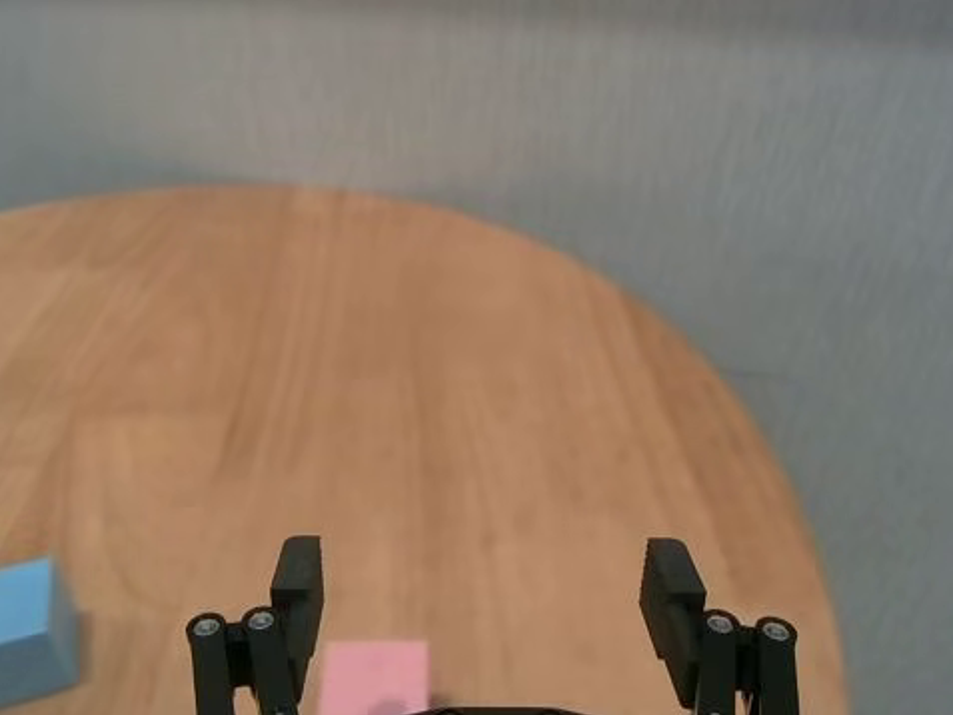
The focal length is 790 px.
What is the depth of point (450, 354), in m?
0.391
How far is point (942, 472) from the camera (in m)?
0.562
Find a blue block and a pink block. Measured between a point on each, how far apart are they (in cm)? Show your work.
Blue block: pixel (12, 632), depth ≈ 23.7 cm
Pink block: pixel (376, 678), depth ≈ 22.1 cm
Difference across the image ≈ 11.1 cm
Depth difference = 23.7 − 22.1 = 1.6 cm
Distance = √(difference across the image² + depth difference²) = √(11.1² + 1.6²) = 11.2 cm
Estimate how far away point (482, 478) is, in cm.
32.4
